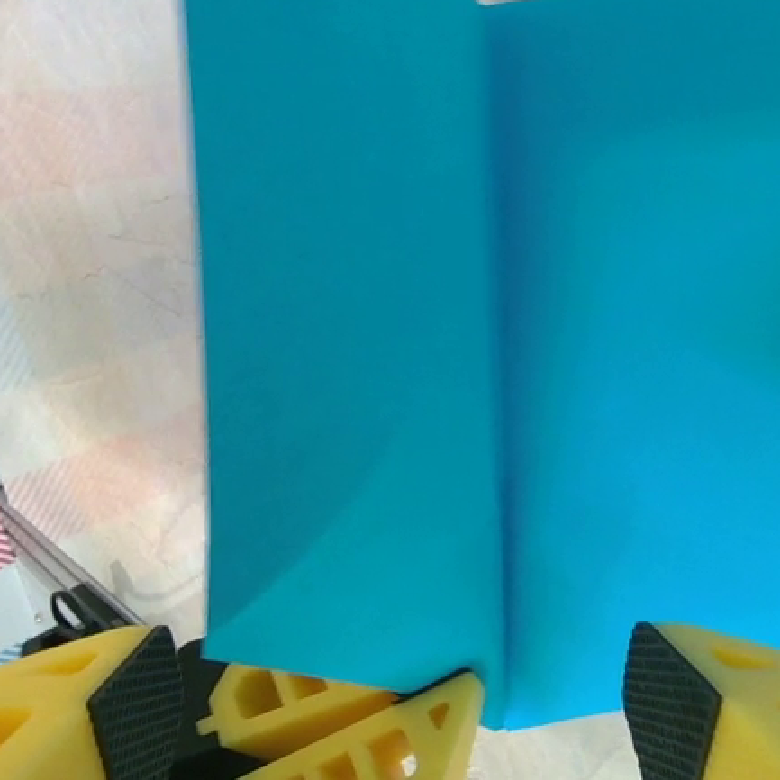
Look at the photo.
**Question:** In the end effector's frame, what is the left/right and up/down move toward the teal paper at x=591, y=278? Give it in cm. A rough figure will do.
**Answer:** Right: 4 cm, up: 3 cm.

**Question:** Camera-to-teal paper at x=591, y=278 range? Give it in cm. A rough figure will do.
**Answer:** About 14 cm.

